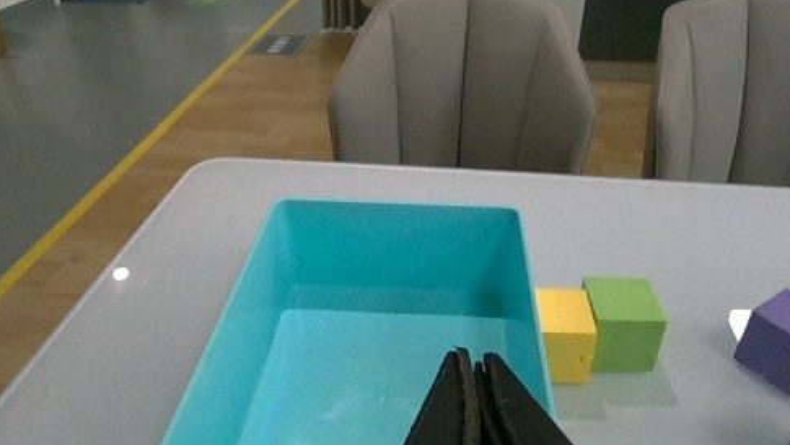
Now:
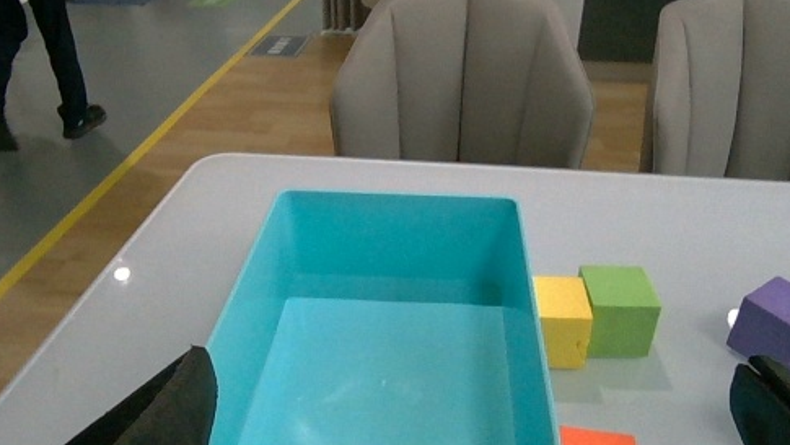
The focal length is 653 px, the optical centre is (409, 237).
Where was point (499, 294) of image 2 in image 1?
[500, 305]
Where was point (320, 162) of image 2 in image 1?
[317, 167]
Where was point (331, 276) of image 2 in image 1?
[328, 286]
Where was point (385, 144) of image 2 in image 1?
[384, 148]
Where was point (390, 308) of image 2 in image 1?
[388, 320]
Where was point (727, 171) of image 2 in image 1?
[731, 176]
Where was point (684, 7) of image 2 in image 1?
[688, 8]
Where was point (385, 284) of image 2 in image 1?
[383, 295]
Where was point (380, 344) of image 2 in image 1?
[378, 358]
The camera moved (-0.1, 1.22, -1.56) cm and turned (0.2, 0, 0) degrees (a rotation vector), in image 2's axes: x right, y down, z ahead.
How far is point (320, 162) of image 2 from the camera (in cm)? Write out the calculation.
Match in image 1: (317, 167)
Lens distortion: small
With the camera's turn undone = (317, 167) rotated by (-0.2, 0, 0) degrees = (317, 169)
Parallax in y = 169 - 162 = 7 px, too small to triangulate
Estimated depth ≈ 97.2 cm
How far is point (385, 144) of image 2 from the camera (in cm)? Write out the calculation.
Match in image 1: (384, 148)
Lens distortion: small
With the camera's turn undone = (384, 148) rotated by (-0.2, 0, 0) degrees = (384, 150)
Parallax in y = 150 - 144 = 6 px, too small to triangulate
Estimated depth ≈ 104.0 cm
